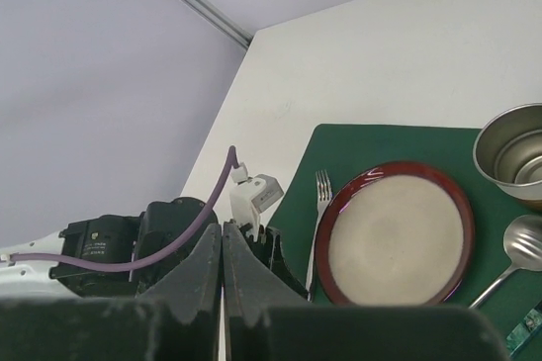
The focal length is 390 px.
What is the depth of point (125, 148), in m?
0.959
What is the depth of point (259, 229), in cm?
44.7
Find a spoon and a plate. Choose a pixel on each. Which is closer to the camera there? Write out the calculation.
Spoon: at (523, 234), depth ≈ 34.7 cm
Plate: at (396, 234), depth ≈ 45.8 cm
Compare the depths: 34.7 < 45.8
Closer: spoon
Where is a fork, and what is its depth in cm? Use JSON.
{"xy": [322, 184], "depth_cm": 59.3}
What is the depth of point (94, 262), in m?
0.381
